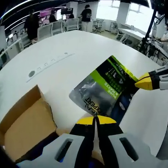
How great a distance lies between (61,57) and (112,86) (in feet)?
1.023

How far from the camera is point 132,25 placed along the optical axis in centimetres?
210.9

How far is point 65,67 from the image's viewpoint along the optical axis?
0.989ft

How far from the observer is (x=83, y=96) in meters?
0.123

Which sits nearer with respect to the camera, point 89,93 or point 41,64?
point 89,93

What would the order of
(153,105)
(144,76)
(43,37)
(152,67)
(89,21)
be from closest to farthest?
1. (144,76)
2. (153,105)
3. (152,67)
4. (43,37)
5. (89,21)

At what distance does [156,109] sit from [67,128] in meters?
0.308

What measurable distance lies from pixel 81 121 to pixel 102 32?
493.4cm

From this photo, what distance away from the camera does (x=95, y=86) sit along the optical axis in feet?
0.439

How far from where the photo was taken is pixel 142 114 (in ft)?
0.529

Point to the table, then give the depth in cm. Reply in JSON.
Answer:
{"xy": [72, 52], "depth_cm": 37.9}

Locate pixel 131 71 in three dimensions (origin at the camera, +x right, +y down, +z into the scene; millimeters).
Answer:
(212, -57, 281)

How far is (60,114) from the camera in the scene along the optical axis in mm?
184

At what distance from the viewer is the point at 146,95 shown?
0.202 m

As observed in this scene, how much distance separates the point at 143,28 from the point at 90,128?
486.6cm

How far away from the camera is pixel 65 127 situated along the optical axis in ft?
0.532

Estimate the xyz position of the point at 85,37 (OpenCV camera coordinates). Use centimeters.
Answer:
(-0.1, -39.4, 55.0)

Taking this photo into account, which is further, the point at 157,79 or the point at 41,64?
the point at 41,64
